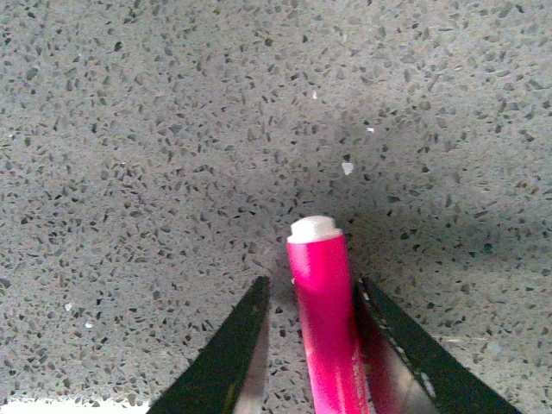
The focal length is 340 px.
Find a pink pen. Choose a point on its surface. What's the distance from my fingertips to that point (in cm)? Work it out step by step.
Where the fingertips would meet: at (303, 288), depth ≈ 10.0 cm
Pink pen: at (316, 250), depth ≈ 8.6 cm
Ahead = object depth − fingertip depth = 8.6 − 10.0 = -1.4 cm
Right of the fingertips ≈ 0.2 cm
Down from the fingertips ≈ -1.3 cm
Distance = √(ahead² + right² + down²) = √((-1.4)² + 0.2² + (-1.3)²) = 1.9 cm
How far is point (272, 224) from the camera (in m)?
0.103
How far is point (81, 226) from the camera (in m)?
0.109
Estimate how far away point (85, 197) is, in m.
0.109
